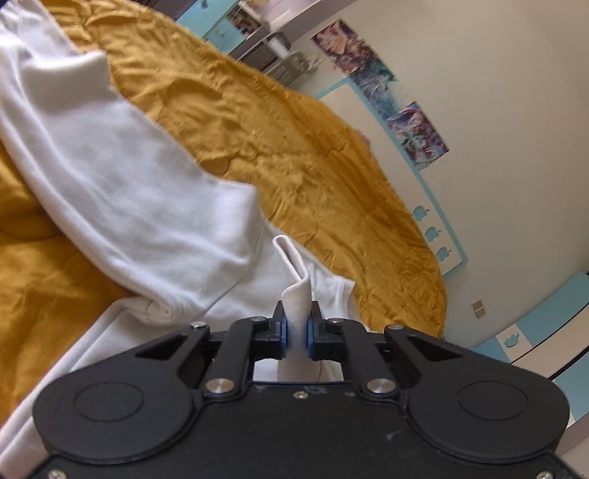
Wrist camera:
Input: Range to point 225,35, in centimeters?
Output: 132.8 cm
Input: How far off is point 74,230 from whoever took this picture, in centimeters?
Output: 11.5 cm
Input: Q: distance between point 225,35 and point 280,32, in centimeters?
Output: 35.9 cm
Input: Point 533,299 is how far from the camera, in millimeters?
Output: 1715 mm
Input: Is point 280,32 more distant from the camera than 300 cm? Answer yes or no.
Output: no
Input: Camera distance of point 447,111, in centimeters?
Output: 155.8 cm
